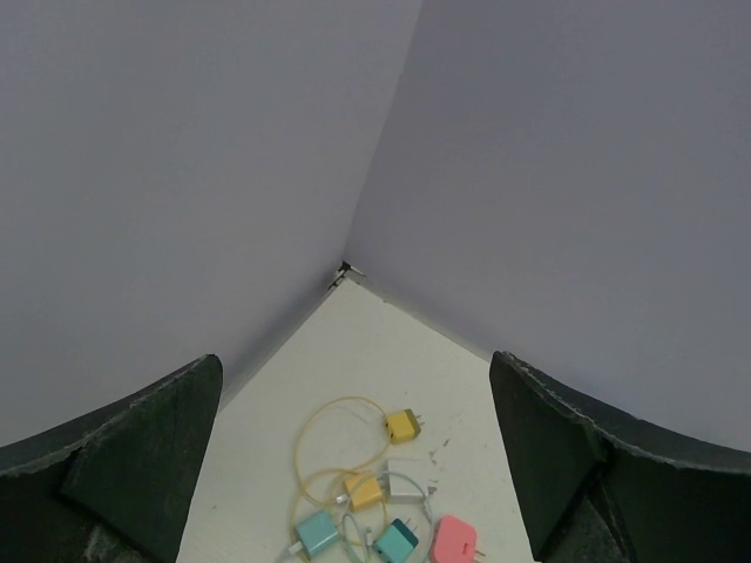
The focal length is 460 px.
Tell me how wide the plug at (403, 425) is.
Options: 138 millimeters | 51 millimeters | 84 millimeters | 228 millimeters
51 millimeters
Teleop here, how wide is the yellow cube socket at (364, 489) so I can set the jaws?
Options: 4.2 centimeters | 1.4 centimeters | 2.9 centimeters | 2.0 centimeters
4.2 centimeters
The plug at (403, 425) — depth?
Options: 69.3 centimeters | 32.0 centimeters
69.3 centimeters
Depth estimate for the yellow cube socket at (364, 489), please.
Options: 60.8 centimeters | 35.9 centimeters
60.8 centimeters
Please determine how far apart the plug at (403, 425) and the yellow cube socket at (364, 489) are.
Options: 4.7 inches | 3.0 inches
4.7 inches
